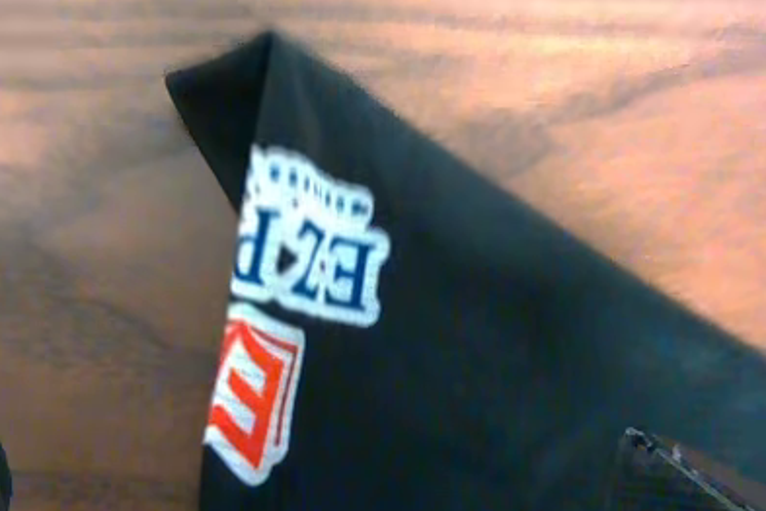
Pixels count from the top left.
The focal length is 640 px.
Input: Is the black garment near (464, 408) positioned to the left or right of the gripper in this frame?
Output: right
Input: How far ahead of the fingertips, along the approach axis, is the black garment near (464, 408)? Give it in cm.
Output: 2.4
